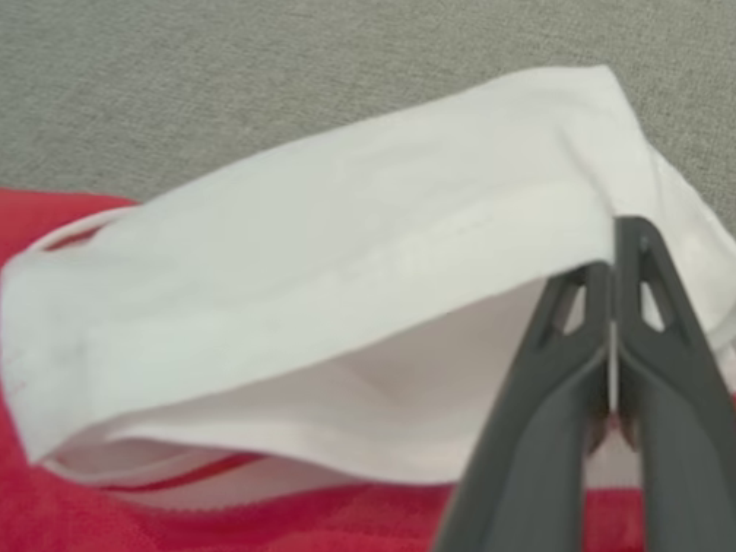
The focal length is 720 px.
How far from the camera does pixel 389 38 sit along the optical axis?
0.801 feet

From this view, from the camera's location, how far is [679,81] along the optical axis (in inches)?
8.12

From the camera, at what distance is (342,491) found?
14.7 centimetres

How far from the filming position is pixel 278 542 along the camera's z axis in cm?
15.1

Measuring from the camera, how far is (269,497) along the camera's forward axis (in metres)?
0.149

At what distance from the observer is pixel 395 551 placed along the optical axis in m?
0.144

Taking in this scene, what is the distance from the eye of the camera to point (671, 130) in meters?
0.193

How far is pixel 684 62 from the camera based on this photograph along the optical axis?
0.212m
